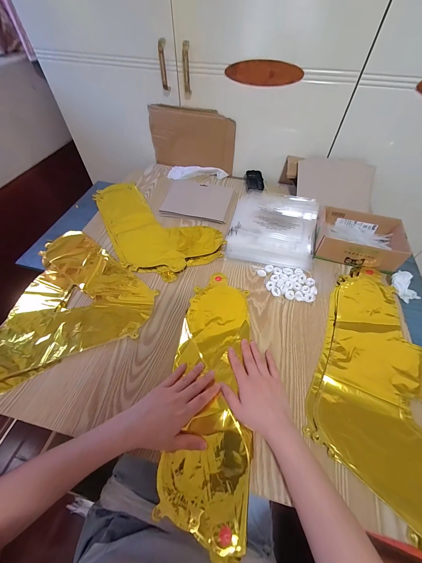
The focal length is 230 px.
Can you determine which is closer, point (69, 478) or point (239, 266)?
point (69, 478)

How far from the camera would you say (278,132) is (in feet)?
2.294

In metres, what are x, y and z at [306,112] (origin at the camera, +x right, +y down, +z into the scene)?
(0.274, -0.484, 0.651)

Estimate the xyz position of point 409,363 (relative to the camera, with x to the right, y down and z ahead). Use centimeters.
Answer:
(37.0, 15.3, 42.4)

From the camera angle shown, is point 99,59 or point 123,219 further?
point 99,59

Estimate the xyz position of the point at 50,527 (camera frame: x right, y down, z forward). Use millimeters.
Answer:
(-683, 1042, 963)

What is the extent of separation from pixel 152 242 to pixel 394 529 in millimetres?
649

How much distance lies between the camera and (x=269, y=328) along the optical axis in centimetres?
46.0

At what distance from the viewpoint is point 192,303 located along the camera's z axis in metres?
0.489

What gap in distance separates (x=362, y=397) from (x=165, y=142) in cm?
87.9

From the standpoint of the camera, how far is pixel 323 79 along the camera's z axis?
59.4 cm

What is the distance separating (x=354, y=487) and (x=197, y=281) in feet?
1.391

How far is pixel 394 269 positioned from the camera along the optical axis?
20.79 inches

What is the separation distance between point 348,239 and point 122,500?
2.489ft

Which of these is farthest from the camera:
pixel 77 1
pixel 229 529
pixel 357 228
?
pixel 77 1

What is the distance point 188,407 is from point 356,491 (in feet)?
0.847

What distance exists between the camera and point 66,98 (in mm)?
849

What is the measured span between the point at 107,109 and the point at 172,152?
0.494 meters

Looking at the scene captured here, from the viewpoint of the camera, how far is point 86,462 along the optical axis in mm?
298

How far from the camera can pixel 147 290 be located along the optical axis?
20.05 inches

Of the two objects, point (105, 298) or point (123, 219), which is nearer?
point (105, 298)

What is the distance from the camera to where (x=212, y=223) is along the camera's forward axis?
64.7cm

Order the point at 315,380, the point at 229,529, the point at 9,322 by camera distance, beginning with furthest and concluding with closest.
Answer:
1. the point at 9,322
2. the point at 315,380
3. the point at 229,529
